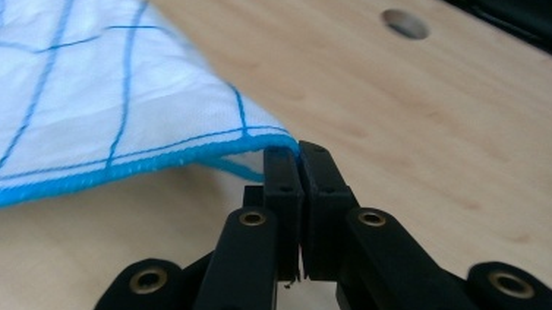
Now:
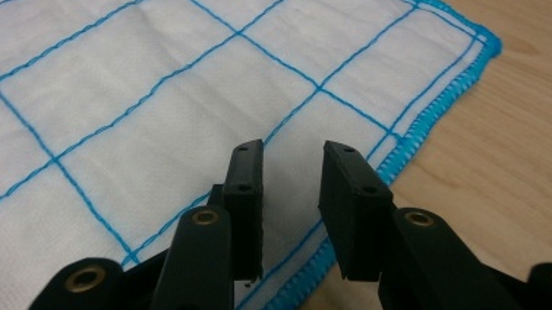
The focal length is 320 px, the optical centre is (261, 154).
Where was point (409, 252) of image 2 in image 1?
on the gripper
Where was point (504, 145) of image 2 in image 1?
hidden
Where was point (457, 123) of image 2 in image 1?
hidden
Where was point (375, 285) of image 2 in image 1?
on the gripper
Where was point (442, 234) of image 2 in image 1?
on the gripper
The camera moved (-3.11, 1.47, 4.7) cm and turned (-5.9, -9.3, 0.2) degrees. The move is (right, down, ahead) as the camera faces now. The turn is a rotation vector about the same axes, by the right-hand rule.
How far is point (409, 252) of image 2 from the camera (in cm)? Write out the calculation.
Same point in image 1: it moves with the camera, so can't triangulate
Depth ≈ 5.8 cm
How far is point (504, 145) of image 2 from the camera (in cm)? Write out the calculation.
Same point in image 1: hidden, so can't triangulate
Depth ≈ 12.9 cm
